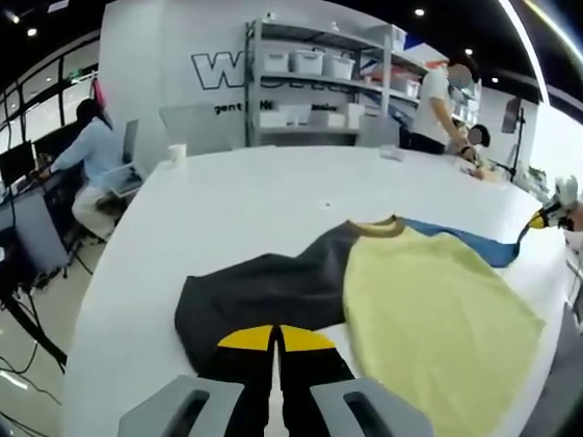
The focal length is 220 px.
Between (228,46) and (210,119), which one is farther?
(228,46)

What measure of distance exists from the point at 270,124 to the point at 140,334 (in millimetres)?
2048

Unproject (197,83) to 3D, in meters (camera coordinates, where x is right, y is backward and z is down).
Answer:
(-1.005, -1.947, -1.505)

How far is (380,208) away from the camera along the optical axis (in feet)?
1.624

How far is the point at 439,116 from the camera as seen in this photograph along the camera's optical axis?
43.43 inches

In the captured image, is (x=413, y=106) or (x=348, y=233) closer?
(x=348, y=233)

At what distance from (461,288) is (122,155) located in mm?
2307

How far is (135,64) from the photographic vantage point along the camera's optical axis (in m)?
1.435

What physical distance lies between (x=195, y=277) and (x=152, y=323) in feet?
0.289

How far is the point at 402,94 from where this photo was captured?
2198 mm

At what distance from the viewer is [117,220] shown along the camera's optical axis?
1.458 metres

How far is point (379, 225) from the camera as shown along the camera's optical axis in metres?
0.415

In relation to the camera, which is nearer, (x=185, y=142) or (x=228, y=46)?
(x=185, y=142)

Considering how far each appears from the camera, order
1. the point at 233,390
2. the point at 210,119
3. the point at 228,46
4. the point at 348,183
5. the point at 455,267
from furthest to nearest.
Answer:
the point at 228,46 > the point at 210,119 > the point at 348,183 > the point at 455,267 > the point at 233,390

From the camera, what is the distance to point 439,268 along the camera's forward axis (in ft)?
1.011

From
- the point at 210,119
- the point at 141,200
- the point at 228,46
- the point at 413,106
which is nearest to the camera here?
the point at 141,200

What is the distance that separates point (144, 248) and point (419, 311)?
0.444 metres

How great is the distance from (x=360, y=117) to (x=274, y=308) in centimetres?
222.5

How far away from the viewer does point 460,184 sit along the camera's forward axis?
30.44 inches

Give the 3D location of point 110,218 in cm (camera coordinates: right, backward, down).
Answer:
(-150.6, -139.2, -1.7)

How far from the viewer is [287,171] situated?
0.681 metres

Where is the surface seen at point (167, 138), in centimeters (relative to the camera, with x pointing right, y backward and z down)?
(-134.9, -205.0, -89.9)

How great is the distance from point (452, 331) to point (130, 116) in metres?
2.721
